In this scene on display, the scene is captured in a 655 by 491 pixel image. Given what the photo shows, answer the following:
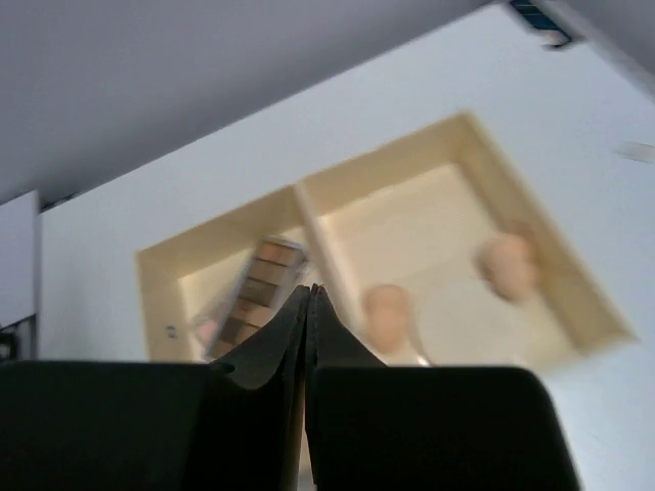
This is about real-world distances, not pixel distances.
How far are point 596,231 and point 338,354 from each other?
356 millimetres

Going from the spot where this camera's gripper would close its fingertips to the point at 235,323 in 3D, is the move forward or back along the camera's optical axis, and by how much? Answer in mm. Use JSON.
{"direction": "forward", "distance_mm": 202}

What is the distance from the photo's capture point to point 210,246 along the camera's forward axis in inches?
15.36

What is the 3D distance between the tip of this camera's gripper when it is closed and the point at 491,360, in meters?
0.222

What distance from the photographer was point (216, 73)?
0.493 meters

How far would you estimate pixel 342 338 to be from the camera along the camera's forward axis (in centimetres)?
9.5

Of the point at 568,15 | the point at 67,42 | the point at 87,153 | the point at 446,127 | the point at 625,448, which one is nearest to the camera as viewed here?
the point at 625,448

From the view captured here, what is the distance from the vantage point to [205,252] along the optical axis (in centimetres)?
39.6

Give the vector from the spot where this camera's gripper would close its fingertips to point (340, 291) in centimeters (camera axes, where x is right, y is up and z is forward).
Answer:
(1.7, -1.8, 20.7)

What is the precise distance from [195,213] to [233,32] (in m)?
0.213

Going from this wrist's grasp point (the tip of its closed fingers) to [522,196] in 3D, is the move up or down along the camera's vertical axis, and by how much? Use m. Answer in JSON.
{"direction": "up", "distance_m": 0.063}

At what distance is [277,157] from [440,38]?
25.2 centimetres

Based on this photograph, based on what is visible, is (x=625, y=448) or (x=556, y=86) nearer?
(x=625, y=448)

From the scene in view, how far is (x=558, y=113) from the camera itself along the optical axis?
0.410 meters

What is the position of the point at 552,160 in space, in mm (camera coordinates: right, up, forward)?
(220, 90, 390)

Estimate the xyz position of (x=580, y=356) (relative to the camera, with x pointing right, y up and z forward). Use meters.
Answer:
(0.198, -0.082, 0.310)

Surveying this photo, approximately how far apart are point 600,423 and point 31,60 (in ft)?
2.036

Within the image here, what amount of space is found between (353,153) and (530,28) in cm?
26.1

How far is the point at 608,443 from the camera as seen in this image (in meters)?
0.286

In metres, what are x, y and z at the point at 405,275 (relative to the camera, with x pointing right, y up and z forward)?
(0.072, -0.022, 0.370)

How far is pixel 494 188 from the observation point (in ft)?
1.248

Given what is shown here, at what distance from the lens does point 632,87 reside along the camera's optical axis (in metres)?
0.403

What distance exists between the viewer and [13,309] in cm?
46.0

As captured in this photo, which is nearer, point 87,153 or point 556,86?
point 556,86

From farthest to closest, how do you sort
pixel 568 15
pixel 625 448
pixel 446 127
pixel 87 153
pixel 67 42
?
pixel 87 153 > pixel 568 15 > pixel 67 42 > pixel 446 127 > pixel 625 448

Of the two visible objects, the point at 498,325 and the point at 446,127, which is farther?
the point at 446,127

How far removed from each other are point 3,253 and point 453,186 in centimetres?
55.0
